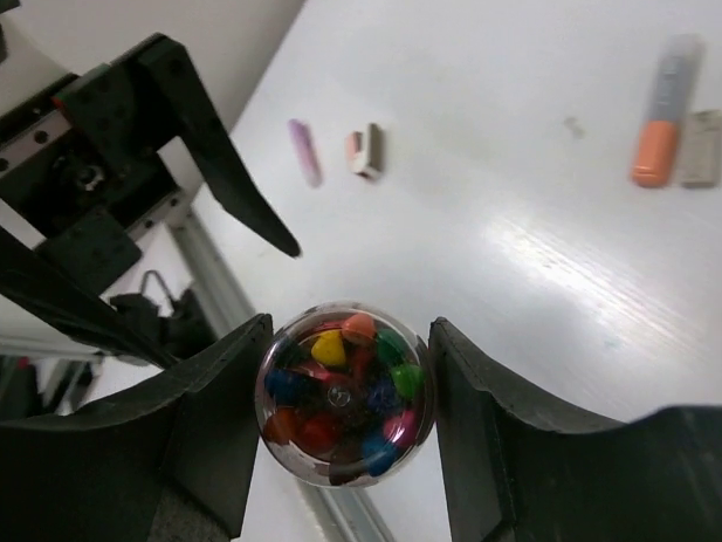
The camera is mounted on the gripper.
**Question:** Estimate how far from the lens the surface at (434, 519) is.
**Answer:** 39.4cm

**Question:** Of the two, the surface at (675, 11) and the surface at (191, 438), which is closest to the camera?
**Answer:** the surface at (191, 438)

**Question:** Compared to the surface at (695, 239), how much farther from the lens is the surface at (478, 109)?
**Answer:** 14.9cm

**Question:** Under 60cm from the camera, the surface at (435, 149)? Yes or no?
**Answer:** yes

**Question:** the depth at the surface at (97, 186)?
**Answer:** 23.6cm

